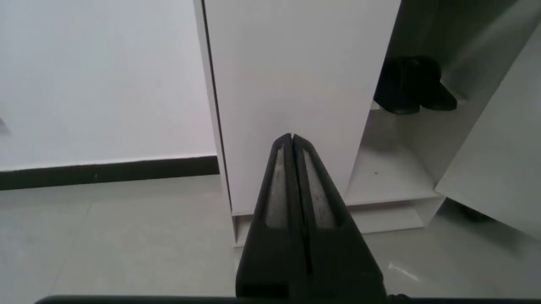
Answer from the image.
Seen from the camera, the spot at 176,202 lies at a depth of 853 millimeters.
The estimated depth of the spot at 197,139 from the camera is 847 millimeters.
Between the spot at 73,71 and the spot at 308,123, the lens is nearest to the spot at 308,123.
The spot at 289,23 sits 370 millimeters from the camera.
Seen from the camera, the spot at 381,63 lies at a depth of 430 millimeters.
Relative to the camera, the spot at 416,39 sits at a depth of 724 millimeters.
